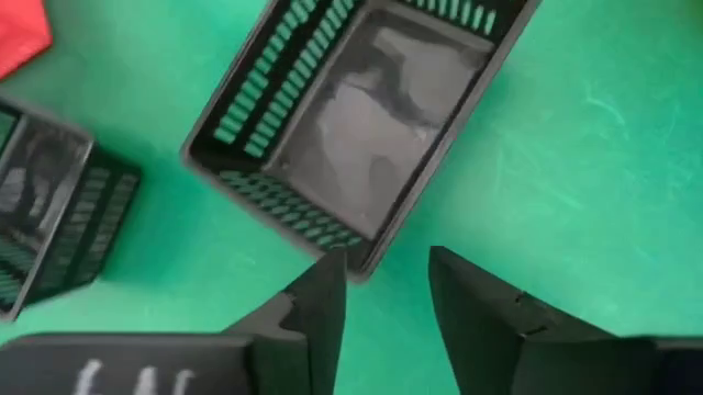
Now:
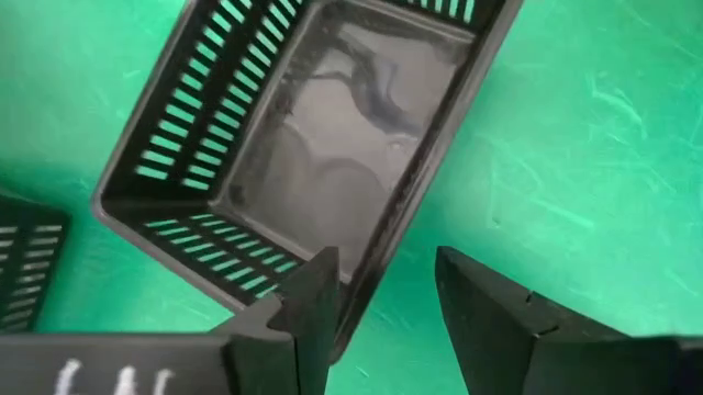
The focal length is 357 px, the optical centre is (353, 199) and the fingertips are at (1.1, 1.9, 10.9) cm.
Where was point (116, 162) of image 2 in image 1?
[204, 121]
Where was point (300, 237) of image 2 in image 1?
[332, 201]
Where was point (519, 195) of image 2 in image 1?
[519, 178]
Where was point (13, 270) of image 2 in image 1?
[101, 208]
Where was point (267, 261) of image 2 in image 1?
[309, 214]
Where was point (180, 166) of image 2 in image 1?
[244, 134]
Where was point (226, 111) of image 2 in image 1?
[284, 92]
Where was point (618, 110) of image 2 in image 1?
[607, 112]
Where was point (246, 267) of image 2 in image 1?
[295, 214]
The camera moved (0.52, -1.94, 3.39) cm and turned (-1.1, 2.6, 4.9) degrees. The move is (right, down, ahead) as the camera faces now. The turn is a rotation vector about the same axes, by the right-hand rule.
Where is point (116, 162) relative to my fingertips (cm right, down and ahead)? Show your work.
Same point in image 1: (204, 121)
Lens distortion: small
With the camera's turn undone = (204, 121) rotated by (1.1, -2.6, -4.9) degrees = (177, 126)
Disparity in x = 177 - 116 = 61 px
Pixels from centre = 177 - 353 = -176 px
Depth = (focal length * move right - pixels from centre * move ahead) / disparity = (357 * 0.52 - (-176) * 3.39) / 61 = (185.64 - (-596.64)) / 61 = 782.28 / 61 = 12.8 cm
Right of the camera = (x - centre x) * depth / focal length = (116 - 353) * 12.8 / 357 = -8.5 cm
Down from the camera = (y - centre y) * depth / focal length = (162 - 199) * 12.8 / 357 = -1.3 cm
From the fingertips = (right, down, depth) - fingertips = (-8.5, -1.3, 12.8) - (1.1, 1.9, 10.9) = (-9.6, -3.2, 1.9) cm
Between the fingers? no
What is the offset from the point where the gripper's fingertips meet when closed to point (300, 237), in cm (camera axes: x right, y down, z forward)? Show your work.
Same point in image 1: (332, 201)
Lens distortion: small
With the camera's turn undone = (332, 201) rotated by (1.1, -2.6, -4.9) degrees = (316, 197)
Disparity in y = 197 - 237 = -40 px
Pixels from centre = 197 - 199 = -2 px
Depth = (focal length * move down - pixels from centre * move ahead) / disparity = (357 * (-1.94) - (-2) * 3.39) / (-40) = (-692.58 - (-6.78)) / (-40) = -685.8 / (-40) = 17.1 cm
Right of the camera = (x - centre x) * depth / focal length = (300 - 353) * 17.1 / 357 = -2.5 cm
Down from the camera = (y - centre y) * depth / focal length = (237 - 199) * 17.1 / 357 = 1.8 cm
From the fingertips = (right, down, depth) - fingertips = (-2.5, 1.8, 17.1) - (1.1, 1.9, 10.9) = (-3.6, -0.1, 6.2) cm
Between the fingers? no
